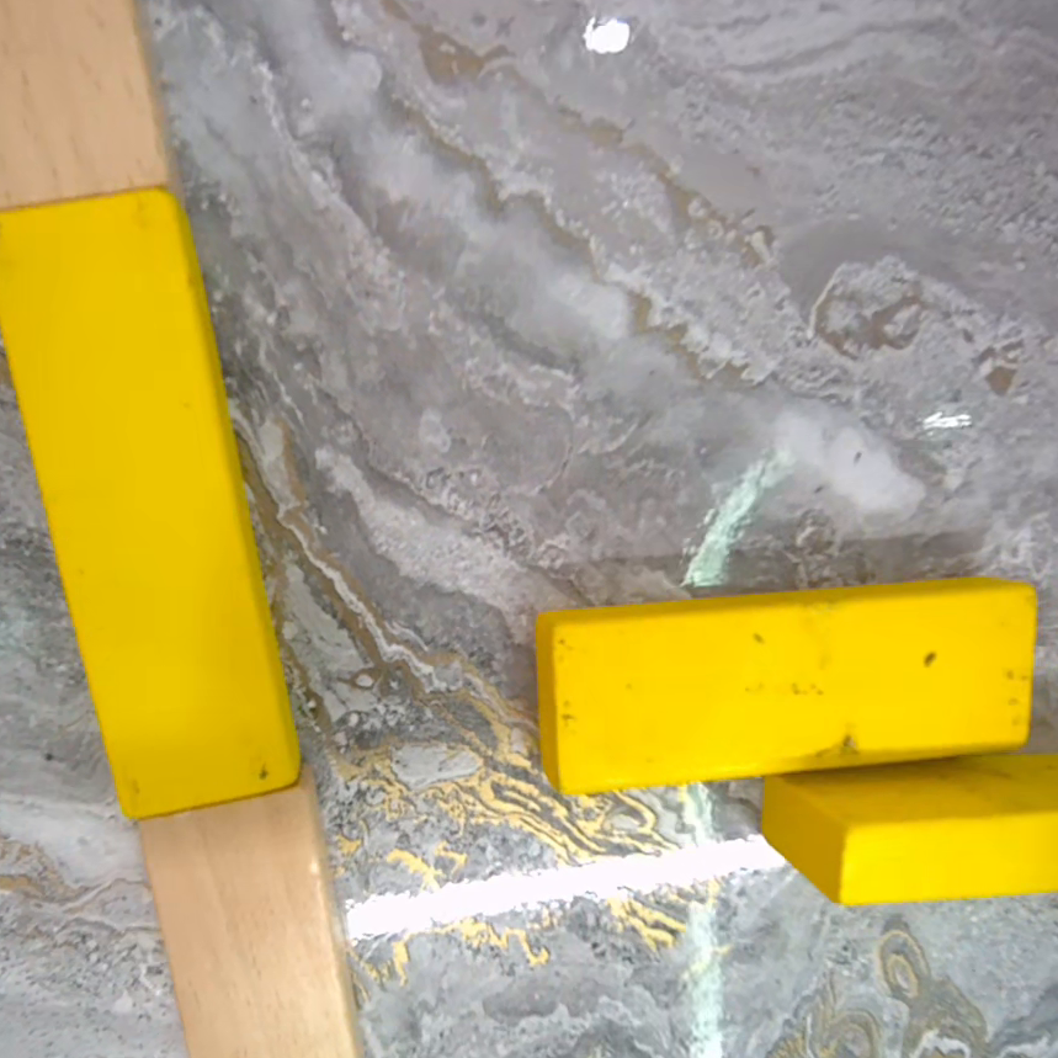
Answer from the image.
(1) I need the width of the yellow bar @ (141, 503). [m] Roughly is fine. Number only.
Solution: 0.03
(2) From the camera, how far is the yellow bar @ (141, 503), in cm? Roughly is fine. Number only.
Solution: 13
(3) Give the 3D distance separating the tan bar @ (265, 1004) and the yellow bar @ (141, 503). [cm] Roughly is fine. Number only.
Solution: 8
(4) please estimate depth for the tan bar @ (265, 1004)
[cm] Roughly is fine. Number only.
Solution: 15
